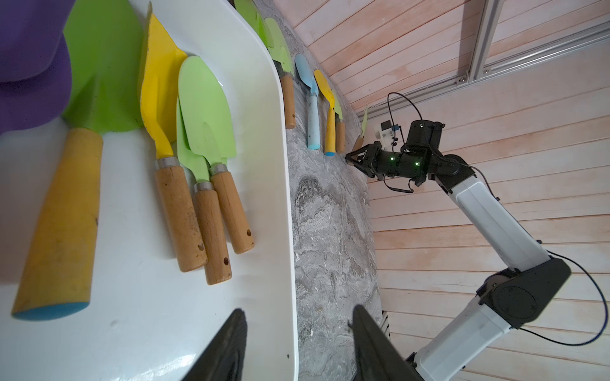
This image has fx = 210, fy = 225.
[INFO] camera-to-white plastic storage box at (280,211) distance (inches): 8.8
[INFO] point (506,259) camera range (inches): 15.8
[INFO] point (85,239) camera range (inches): 4.6
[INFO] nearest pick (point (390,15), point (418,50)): point (390,15)
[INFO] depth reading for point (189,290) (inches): 7.6
